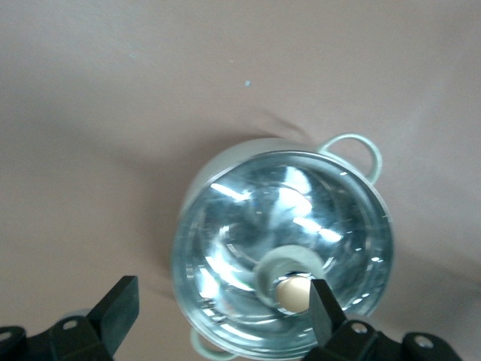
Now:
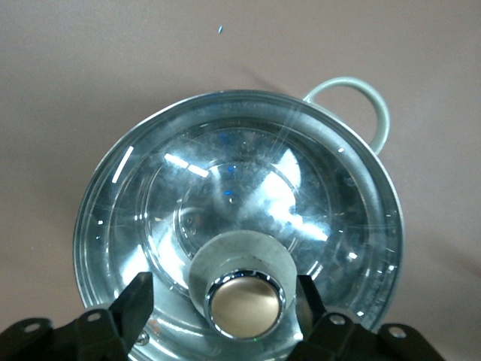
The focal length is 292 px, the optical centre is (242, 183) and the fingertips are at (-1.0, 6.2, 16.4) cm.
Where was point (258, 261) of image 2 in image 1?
[300, 265]
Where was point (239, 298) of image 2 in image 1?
[293, 289]
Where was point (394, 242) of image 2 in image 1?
[388, 238]
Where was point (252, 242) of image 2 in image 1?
[295, 253]
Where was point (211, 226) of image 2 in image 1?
[251, 236]
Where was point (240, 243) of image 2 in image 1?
[287, 254]
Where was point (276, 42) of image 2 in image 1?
[291, 90]
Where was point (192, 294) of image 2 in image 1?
[258, 289]
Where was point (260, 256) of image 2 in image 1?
[301, 262]
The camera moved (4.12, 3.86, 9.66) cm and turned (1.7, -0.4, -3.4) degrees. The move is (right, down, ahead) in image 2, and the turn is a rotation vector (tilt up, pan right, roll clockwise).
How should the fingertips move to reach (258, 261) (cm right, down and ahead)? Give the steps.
Match in image 1: (300, 265)
Lens distortion: small
With the camera's turn undone = (300, 265) rotated by (-1.7, 0.4, 3.4) degrees = (297, 278)
Disparity in x = 297 − 258 = 39 px
Pixels from centre = 297 − 242 = 55 px
Depth = (focal length × move right − pixels from centre × move ahead) / disparity = (292 × 4.12 − 55 × 9.66) / 39 = (1203.04 − 531.3) / 39 = 671.74 / 39 = 17.2 cm
Right of the camera = (x − centre x) × depth / focal length = (258 − 242) × 17.2 / 292 = 0.9 cm
Down from the camera = (y − centre y) × depth / focal length = (261 − 183) × 17.2 / 292 = 4.6 cm
Offset = (right, down, depth) − fingertips = (0.9, 4.6, 17.2) − (-1.0, 6.2, 16.4) = (1.9, -1.6, 0.8) cm
Would the fingertips close on that exact spot? maybe
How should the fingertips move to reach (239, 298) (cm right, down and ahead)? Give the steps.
Match in image 1: (293, 289)
Lens distortion: small
With the camera's turn undone = (293, 289) rotated by (-1.7, 0.4, 3.4) degrees = (289, 302)
Disparity in x = 289 − 239 = 50 px
Pixels from centre = 289 − 242 = 47 px
Depth = (focal length × move right − pixels from centre × move ahead) / disparity = (292 × 4.12 − 47 × 9.66) / 50 = (1203.04 − 454.02) / 50 = 749.02 / 50 = 15.0 cm
Right of the camera = (x − centre x) × depth / focal length = (239 − 242) × 15.0 / 292 = -0.2 cm
Down from the camera = (y − centre y) × depth / focal length = (298 − 183) × 15.0 / 292 = 5.9 cm
Offset = (right, down, depth) − fingertips = (-0.2, 5.9, 15.0) − (-1.0, 6.2, 16.4) = (0.8, -0.3, -1.4) cm
Would the fingertips close on that exact spot? yes
